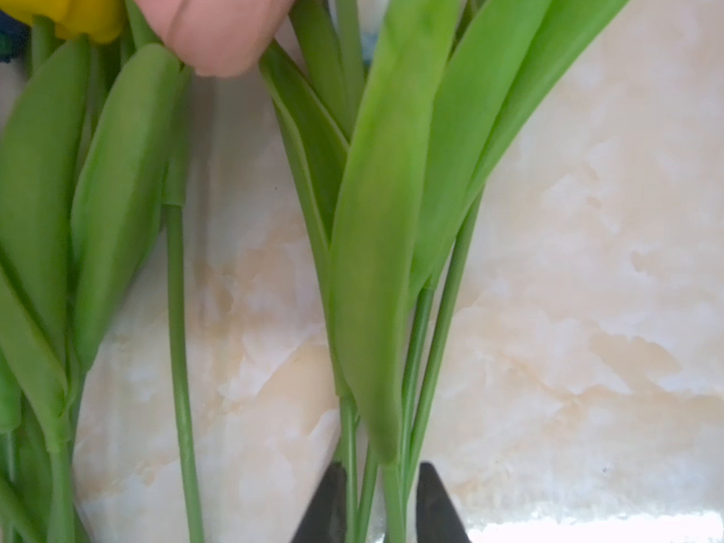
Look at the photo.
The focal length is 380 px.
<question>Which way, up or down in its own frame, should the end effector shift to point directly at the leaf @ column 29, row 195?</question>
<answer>Up.</answer>
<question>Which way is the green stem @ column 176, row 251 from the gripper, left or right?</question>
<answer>Left.</answer>
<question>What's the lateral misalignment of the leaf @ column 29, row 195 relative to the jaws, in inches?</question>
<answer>Left 3.9 in.</answer>
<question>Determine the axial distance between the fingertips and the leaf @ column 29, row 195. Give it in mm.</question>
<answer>About 46 mm.</answer>
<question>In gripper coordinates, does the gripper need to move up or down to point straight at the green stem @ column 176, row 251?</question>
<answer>Up.</answer>
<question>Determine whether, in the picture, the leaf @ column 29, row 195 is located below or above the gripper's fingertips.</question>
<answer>Above.</answer>
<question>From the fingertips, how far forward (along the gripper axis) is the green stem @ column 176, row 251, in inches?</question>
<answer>About 2.2 in.</answer>
